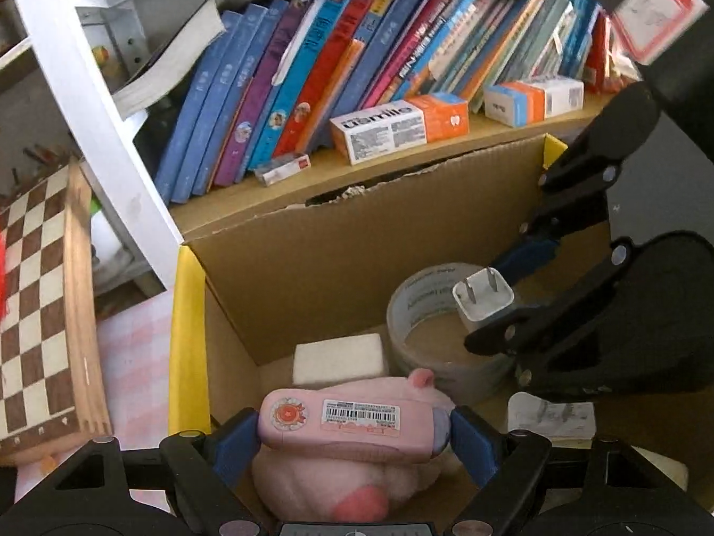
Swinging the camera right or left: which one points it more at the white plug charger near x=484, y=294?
right

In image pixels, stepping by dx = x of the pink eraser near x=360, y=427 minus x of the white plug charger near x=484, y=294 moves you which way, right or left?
left

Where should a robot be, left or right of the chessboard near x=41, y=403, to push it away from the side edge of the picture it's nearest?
left

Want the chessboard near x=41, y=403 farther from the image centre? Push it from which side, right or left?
right

